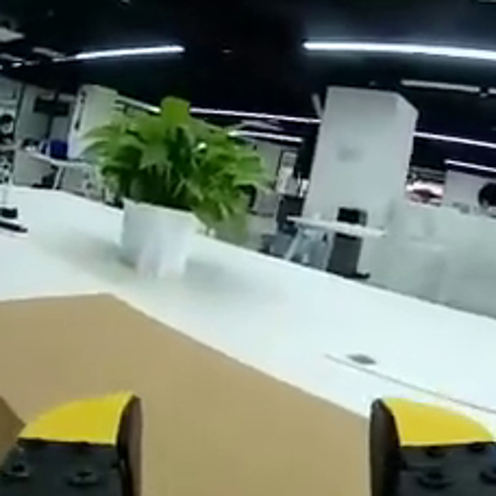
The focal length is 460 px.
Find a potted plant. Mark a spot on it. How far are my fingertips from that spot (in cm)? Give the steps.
Where the fingertips would meet: pixel (279, 385), depth ≈ 12.8 cm
Potted plant: pixel (177, 172), depth ≈ 80.3 cm
Forward = object depth - fingertip depth = 80.3 - 12.8 = 67.5 cm
Right of the fingertips ≈ -12.4 cm
Down from the fingertips ≈ -10.0 cm
Distance = sqrt(forward^2 + right^2 + down^2) = sqrt(67.5^2 + (-12.4)^2 + (-10.0)^2) = 69.4 cm
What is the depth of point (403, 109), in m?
5.450
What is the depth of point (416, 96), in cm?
536.1
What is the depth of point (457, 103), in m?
5.103
